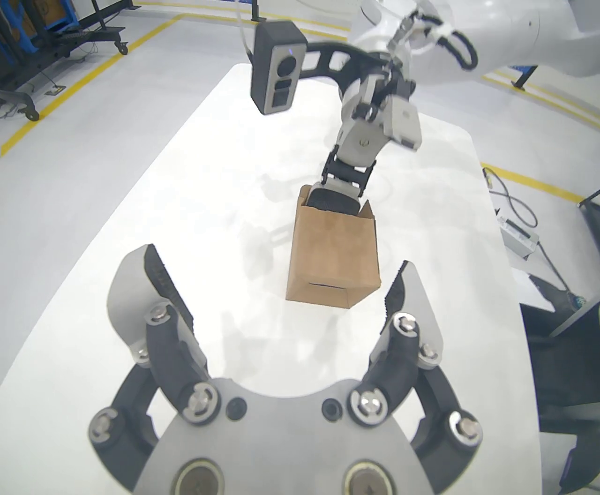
- pixel (318, 349) depth estimate: 244 mm.
- range to pixel (363, 249): 221 mm.
- measured depth of pixel (458, 122): 1663 mm.
- line length pixel (137, 296) to pixel (522, 372): 419 mm.
- pixel (137, 296) depth value: 77 mm.
- pixel (522, 372) z-depth: 257 mm.
- more distant: pixel (287, 228) or pixel (296, 247): Pixel (287, 228).
- spatial distance pixel (458, 122) to pixel (287, 228): 2139 mm.
